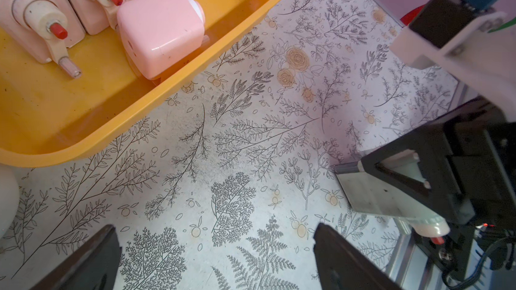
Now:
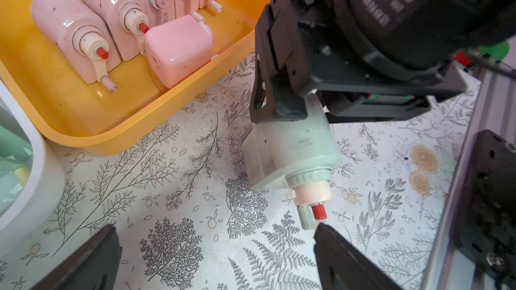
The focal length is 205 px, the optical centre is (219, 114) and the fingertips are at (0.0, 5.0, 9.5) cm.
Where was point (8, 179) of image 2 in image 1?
out of view
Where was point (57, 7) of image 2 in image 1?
out of view
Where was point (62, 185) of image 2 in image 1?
[16, 195]
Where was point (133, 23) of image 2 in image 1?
out of view
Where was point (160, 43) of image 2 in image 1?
[138, 25]
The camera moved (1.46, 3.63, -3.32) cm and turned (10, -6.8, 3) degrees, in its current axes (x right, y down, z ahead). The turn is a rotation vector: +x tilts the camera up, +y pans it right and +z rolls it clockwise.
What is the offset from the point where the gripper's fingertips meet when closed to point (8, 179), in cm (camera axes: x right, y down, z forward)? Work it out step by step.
In image 1: out of view, so can't triangulate
Depth by eye ≈ 21.0 cm
Right of the camera ≈ -21.6 cm
Down from the camera ≈ 6.2 cm
Offset = (right, down, depth) - fingertips = (-21.6, 6.2, 21.0) - (0.0, 5.0, 9.5) = (-21.6, 1.2, 11.5) cm
Is that point where the fingertips would close? no
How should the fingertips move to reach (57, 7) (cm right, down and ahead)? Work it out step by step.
In image 1: out of view, so can't triangulate
Depth by eye ≈ 21.4 cm
Right of the camera ≈ -16.9 cm
Down from the camera ≈ -10.5 cm
Offset = (right, down, depth) - fingertips = (-16.9, -10.5, 21.4) - (0.0, 5.0, 9.5) = (-16.9, -15.5, 11.9) cm
Is that point where the fingertips would close? no
